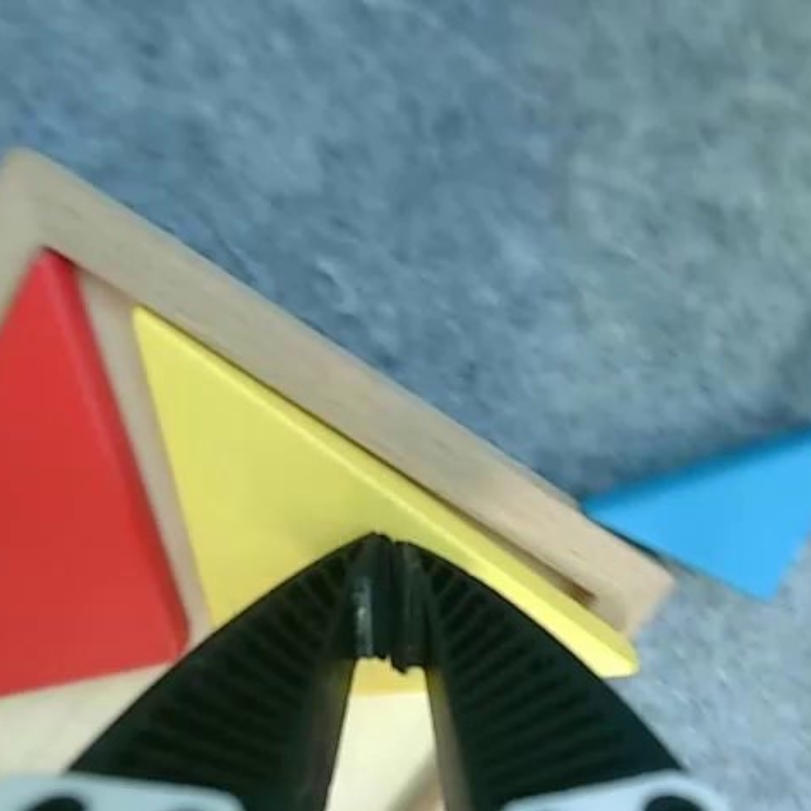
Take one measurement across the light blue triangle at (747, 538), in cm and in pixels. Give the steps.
True size ~ 2.5 cm
Edge pixels: (720, 454), (767, 597)
Size in the image = sqrt((767 - 720)**2 + (597 - 454)**2) = 151 px
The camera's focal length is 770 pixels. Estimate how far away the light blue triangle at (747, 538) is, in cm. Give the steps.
Distance = focal length * true size / size in the image = 770 * 2.5 / 151 = 12.7 cm
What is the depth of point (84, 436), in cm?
11.8
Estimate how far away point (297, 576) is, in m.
0.107
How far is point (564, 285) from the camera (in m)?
0.124
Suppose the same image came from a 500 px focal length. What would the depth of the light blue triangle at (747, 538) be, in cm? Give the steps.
Distance = focal length * true size / size in the image = 500 * 2.5 / 151 = 8.3 cm
